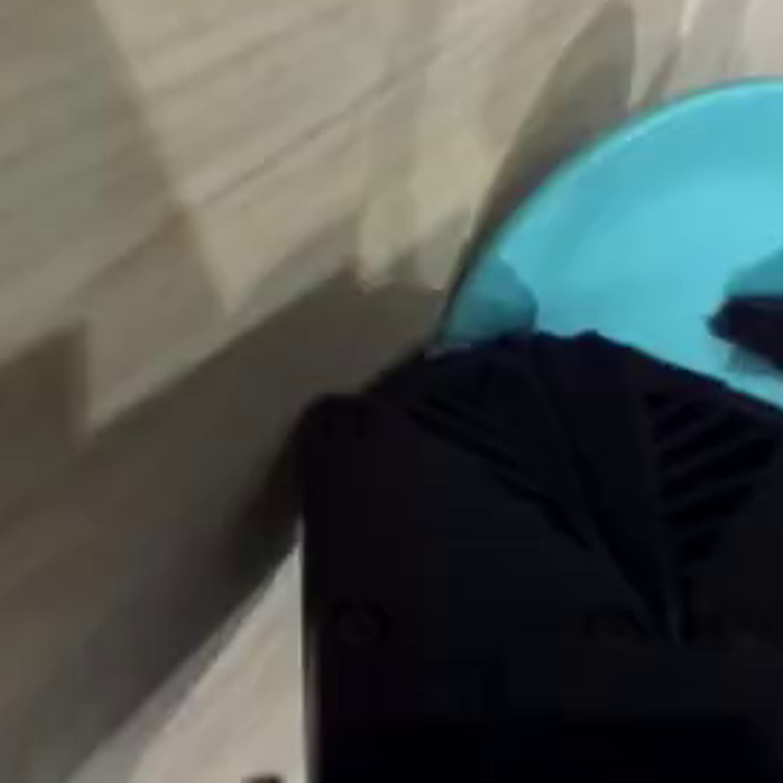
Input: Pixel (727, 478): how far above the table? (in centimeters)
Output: Pixel (727, 478) is 5.5 cm above the table.
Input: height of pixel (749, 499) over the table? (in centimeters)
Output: Relative to the table, the height of pixel (749, 499) is 5.8 cm.
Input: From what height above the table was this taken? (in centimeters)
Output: The camera is 5.4 cm above the table.
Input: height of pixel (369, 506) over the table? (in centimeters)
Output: Pixel (369, 506) is 2.3 cm above the table.
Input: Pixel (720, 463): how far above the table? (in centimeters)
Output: Pixel (720, 463) is 5.3 cm above the table.
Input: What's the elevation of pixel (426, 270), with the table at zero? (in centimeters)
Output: Measured up from the table, pixel (426, 270) is at 0.0 cm.
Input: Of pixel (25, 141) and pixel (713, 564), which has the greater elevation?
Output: The one that's higher is pixel (713, 564).
